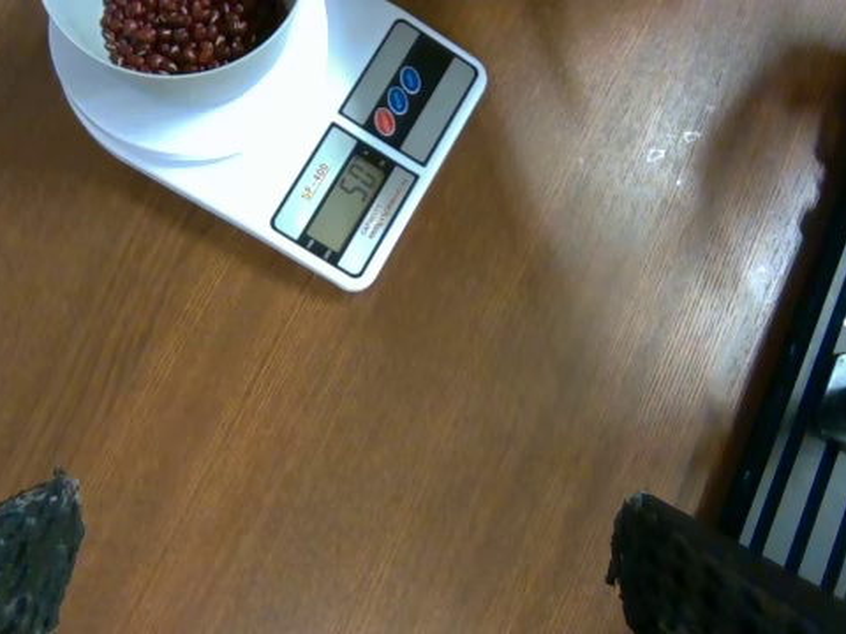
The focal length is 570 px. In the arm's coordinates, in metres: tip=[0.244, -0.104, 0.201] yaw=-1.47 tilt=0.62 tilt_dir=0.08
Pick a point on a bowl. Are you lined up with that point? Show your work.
Bowl: at (208, 87)
Going straight down, the gripper lands at: (349, 444)
Error right in the image ≈ -0.065 m
Error up in the image ≈ 0.161 m
Image right, in the arm's axes = (cos(yaw), sin(yaw)) = (cos(-1.47), sin(-1.47)) = (0.101, -0.995)
Image up, in the arm's axes = (-sin(yaw), cos(yaw)) = (0.995, 0.101)
Move = error right × image right + error up × image up = -0.065 × (0.101, -0.995) + 0.161 × (0.995, 0.101) = (0.154, 0.081) m
Target = tip + move = (0.244, -0.104) + (0.154, 0.081) = (0.398, -0.023) m
Length of the move = √(0.154² + 0.081²) = 0.174 m
Lined up (within 0.02 m)? 0.174 ≥ 0.02, so no
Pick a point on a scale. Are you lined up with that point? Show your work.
Scale: at (311, 159)
Going straight down, the gripper lands at: (349, 444)
Error right in the image ≈ -0.022 m
Error up in the image ≈ 0.150 m
Image right, in the arm's axes = (cos(yaw), sin(yaw)) = (cos(-1.47), sin(-1.47)) = (0.101, -0.995)
Image up, in the arm's axes = (-sin(yaw), cos(yaw)) = (0.995, 0.101)
Move = error right × image right + error up × image up = -0.022 × (0.101, -0.995) + 0.150 × (0.995, 0.101) = (0.147, 0.037) m
Target = tip + move = (0.244, -0.104) + (0.147, 0.037) = (0.391, -0.067) m
Length of the move = √(0.147² + 0.037²) = 0.152 m
Lined up (within 0.02 m)? 0.152 ≥ 0.02, so no
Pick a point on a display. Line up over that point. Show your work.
Display: at (346, 203)
Going straight down, the gripper lands at: (349, 444)
Error right in the image ≈ -0.003 m
Error up in the image ≈ 0.127 m
Image right, in the arm's axes = (cos(yaw), sin(yaw)) = (cos(-1.47), sin(-1.47)) = (0.101, -0.995)
Image up, in the arm's axes = (-sin(yaw), cos(yaw)) = (0.995, 0.101)
Move = error right × image right + error up × image up = -0.003 × (0.101, -0.995) + 0.127 × (0.995, 0.101) = (0.126, 0.016) m
Target = tip + move = (0.244, -0.104) + (0.126, 0.016) = (0.370, -0.088) m
Length of the move = √(0.126² + 0.016²) = 0.127 m
Lined up before moving (within 0.02 m)? 0.127 ≥ 0.02, so no
